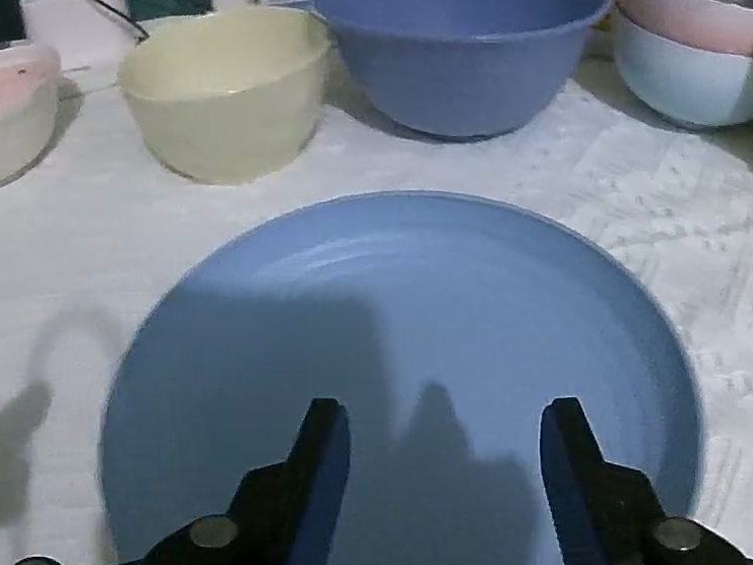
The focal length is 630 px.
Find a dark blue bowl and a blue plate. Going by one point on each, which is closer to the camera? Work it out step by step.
Dark blue bowl: at (460, 42), depth: about 26.6 cm
Blue plate: at (443, 316), depth: about 23.6 cm
Comparison: 23.6 < 26.6
Closer: blue plate
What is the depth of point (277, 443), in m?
0.200
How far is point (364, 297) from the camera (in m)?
0.242
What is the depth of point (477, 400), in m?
0.211
